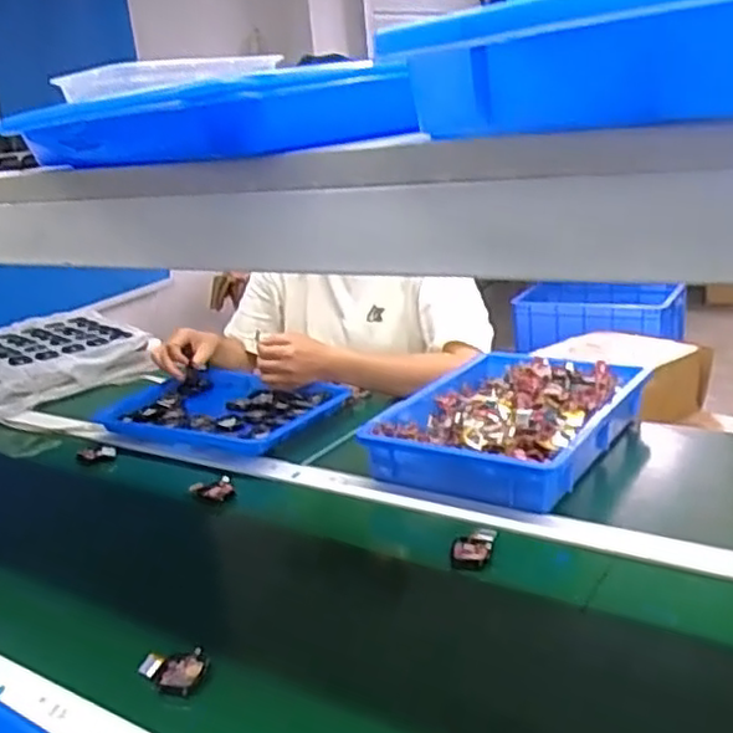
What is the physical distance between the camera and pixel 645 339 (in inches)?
102.66

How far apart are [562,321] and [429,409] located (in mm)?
1872

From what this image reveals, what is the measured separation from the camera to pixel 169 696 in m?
0.629

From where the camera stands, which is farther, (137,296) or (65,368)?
(137,296)

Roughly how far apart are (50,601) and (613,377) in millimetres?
725

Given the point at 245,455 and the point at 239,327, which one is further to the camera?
the point at 239,327

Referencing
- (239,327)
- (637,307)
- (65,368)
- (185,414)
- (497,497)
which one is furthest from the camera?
(637,307)

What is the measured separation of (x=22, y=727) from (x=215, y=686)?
0.151 meters

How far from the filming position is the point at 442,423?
1.016 m

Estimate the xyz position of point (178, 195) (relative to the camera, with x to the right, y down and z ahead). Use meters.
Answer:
(-0.099, -0.089, 0.418)

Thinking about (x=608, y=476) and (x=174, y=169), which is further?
(x=608, y=476)

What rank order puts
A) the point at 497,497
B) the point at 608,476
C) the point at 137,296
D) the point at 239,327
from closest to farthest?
the point at 497,497 → the point at 608,476 → the point at 239,327 → the point at 137,296

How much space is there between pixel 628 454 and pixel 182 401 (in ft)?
1.999

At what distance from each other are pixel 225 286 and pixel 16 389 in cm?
128.9

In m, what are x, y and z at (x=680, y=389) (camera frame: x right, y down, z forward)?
(0.910, 0.069, 2.463)

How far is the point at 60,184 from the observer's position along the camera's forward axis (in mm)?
445

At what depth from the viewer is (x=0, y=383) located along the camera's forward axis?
1261 millimetres

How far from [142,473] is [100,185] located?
0.692 m

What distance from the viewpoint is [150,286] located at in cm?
239.4

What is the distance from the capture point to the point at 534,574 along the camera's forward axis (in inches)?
30.70

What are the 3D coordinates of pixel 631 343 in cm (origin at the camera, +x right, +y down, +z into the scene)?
(82.6, -7.0, 263.7)

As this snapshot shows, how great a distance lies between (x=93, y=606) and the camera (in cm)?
82.5

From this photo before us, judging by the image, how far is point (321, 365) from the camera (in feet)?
3.841
